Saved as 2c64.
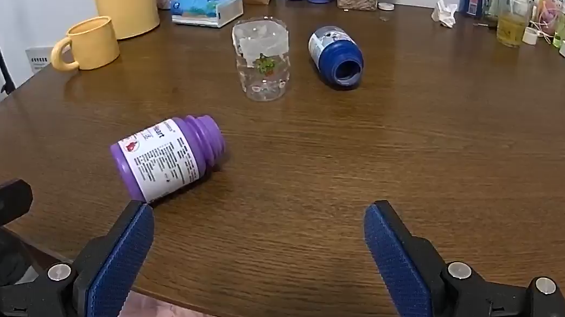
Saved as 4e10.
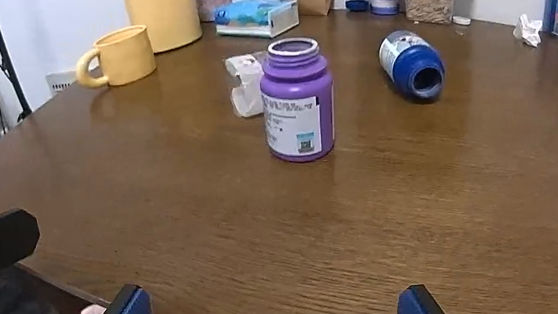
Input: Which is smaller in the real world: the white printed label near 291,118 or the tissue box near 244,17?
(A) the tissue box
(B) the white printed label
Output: (B) the white printed label
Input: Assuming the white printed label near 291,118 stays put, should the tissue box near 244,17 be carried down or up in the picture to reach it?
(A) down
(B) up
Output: (A) down
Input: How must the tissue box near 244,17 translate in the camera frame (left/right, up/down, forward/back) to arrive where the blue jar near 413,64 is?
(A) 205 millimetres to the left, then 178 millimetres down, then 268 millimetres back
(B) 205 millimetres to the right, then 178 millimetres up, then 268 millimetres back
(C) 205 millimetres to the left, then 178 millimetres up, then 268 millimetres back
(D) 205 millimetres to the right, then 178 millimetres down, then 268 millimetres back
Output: (D) 205 millimetres to the right, then 178 millimetres down, then 268 millimetres back
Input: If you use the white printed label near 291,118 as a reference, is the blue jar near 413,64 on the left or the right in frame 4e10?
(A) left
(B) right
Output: (B) right
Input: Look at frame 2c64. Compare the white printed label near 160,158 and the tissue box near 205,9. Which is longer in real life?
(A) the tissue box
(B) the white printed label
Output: (A) the tissue box
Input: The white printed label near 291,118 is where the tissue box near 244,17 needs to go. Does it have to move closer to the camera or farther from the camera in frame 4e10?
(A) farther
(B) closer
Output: (B) closer
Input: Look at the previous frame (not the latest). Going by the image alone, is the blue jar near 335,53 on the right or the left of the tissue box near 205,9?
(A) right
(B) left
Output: (A) right
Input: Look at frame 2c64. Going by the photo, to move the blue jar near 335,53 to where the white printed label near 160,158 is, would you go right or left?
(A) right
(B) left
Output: (B) left
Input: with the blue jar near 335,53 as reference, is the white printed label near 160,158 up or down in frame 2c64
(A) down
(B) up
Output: (A) down
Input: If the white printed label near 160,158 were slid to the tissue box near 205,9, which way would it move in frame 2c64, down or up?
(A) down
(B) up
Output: (B) up
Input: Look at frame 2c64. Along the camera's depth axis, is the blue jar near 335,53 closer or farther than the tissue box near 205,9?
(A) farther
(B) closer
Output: (B) closer
